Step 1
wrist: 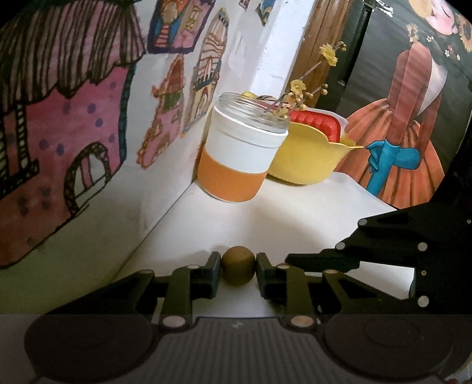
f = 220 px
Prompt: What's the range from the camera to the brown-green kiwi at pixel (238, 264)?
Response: 5.9 inches

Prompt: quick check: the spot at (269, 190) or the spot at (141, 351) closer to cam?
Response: the spot at (141, 351)

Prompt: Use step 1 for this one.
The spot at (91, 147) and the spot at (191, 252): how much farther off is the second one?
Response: 4.3 inches

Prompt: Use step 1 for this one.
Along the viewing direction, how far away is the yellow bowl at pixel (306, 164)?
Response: 11.5 inches

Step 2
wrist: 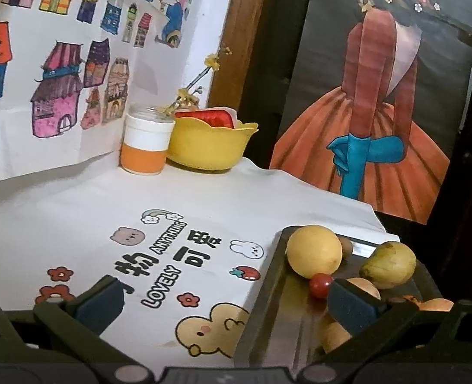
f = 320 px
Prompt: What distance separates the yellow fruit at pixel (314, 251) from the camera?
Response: 12.0 inches

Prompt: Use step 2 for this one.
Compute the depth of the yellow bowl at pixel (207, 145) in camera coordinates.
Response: 22.4 inches

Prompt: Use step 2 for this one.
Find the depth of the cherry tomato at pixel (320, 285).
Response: 11.3 inches

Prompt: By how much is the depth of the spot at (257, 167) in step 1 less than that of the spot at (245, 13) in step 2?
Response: 17.9 inches

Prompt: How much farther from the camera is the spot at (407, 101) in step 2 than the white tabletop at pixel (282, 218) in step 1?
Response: 24.6 inches

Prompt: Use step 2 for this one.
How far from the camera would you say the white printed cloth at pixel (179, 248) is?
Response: 12.7 inches

